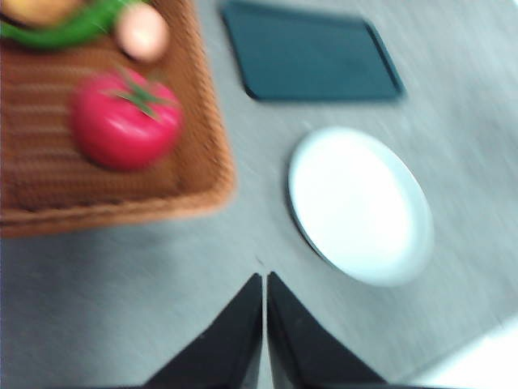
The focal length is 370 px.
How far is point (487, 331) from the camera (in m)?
0.44
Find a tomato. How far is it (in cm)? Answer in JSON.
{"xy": [124, 119], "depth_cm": 26.7}
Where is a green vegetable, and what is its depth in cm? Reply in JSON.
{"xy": [72, 29], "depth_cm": 33.5}
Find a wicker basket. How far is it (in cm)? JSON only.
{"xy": [212, 162], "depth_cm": 31.2}
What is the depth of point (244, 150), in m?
0.40
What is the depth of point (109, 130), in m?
0.27
